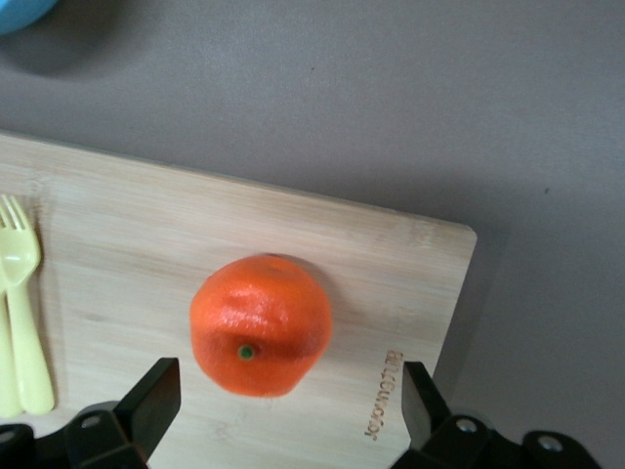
**Question:** Is it the orange or the board that's farther from the camera?
1. the orange 2. the board
**Answer:** 2. the board

**Question:** How wide is the orange where the fingers would close on it?
1. 0.070 metres 2. 0.290 metres 3. 0.143 metres 4. 0.589 metres
**Answer:** 1. 0.070 metres

**Question:** Need depth of the pale yellow fork from the camera.
1. 0.125 metres 2. 0.242 metres 3. 0.469 metres 4. 0.910 metres
**Answer:** 2. 0.242 metres

**Question:** I want to know how far the orange at pixel (261, 325) is from the pale yellow fork at pixel (21, 304).
1. 0.175 metres 2. 0.070 metres 3. 0.044 metres 4. 0.110 metres
**Answer:** 1. 0.175 metres

